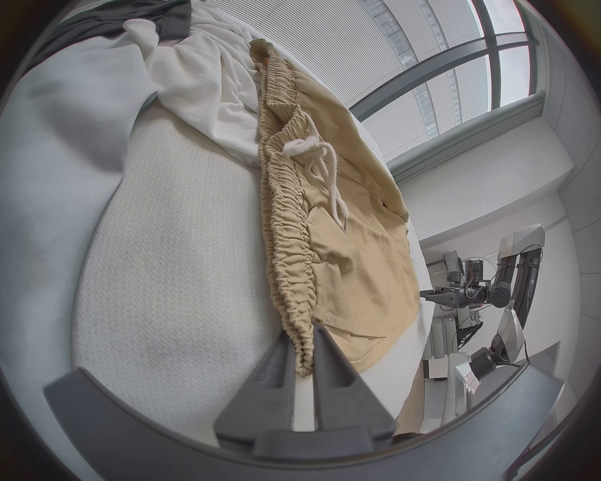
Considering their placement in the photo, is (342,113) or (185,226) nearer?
(185,226)

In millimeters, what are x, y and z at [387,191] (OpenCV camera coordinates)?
(145, -82, 244)

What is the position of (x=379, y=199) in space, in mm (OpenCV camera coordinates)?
(140, -74, 264)

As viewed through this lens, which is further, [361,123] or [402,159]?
[402,159]

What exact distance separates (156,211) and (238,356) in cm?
7.8

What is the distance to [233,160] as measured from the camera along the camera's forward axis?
103 mm

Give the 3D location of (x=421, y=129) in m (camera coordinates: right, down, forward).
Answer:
(1.176, -1.080, 1.143)

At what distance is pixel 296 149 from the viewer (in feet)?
0.340

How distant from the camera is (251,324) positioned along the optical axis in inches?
2.93

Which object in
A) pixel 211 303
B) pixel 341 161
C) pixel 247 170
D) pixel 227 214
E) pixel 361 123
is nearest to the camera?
pixel 211 303

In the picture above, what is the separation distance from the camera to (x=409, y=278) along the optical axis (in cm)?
30.6

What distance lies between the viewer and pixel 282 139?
0.107 metres

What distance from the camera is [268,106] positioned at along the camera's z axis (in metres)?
0.109

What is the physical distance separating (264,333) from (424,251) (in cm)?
263.9

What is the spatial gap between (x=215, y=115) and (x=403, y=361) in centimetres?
37.0

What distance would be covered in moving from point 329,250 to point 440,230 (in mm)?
2098

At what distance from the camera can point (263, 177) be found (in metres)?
0.101

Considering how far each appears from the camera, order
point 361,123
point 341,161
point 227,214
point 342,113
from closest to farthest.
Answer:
point 227,214
point 342,113
point 341,161
point 361,123

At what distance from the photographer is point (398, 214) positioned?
330mm

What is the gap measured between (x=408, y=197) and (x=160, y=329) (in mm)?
2233

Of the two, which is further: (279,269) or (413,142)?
(413,142)

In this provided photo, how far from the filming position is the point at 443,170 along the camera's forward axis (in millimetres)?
1423

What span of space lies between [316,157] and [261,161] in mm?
45
